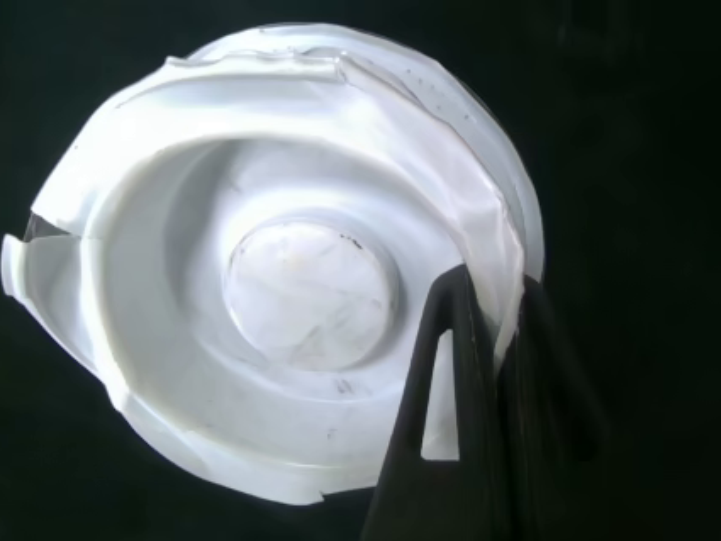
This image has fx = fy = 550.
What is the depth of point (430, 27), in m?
0.134
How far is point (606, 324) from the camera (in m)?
0.165
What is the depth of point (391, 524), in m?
0.066
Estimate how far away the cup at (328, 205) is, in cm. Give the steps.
True size ≈ 10.5 cm
Endpoints: (119, 412), (457, 78)
Size in the image = √((457 - 119)² + (412 - 78)²) = 475 px
Depth = focal length × true size / size in the image = 550 × 10.5 / 475 = 12.2 cm
